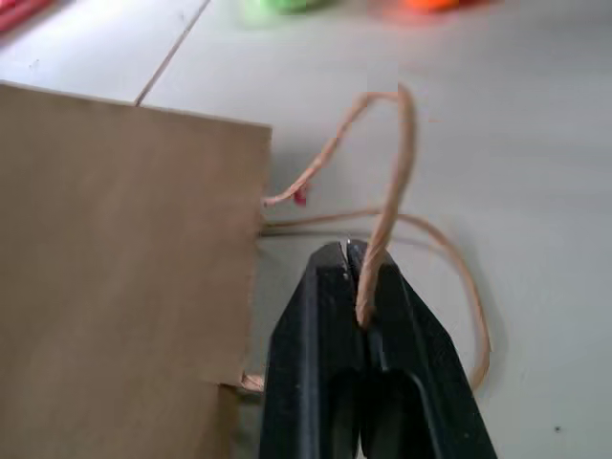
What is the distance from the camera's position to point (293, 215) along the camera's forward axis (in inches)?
6.57

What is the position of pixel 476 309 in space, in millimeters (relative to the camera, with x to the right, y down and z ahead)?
(63, 29, 139)

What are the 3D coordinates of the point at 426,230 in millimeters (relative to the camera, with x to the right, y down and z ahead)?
(51, 0, 161)

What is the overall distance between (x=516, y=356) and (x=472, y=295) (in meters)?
0.03

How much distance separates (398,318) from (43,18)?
48.9cm

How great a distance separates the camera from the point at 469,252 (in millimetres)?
153

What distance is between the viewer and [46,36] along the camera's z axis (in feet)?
1.17

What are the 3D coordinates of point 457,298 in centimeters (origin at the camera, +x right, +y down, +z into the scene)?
(5.7, 2.6, 14.2)

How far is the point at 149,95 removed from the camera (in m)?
0.27

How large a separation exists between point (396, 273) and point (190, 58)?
27.8cm

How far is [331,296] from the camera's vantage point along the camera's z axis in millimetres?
67

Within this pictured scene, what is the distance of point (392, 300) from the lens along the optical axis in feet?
0.22

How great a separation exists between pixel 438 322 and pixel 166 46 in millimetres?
323

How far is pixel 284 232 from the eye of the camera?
16.1 cm

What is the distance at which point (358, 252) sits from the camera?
77mm

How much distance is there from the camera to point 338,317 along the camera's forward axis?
2.47 inches
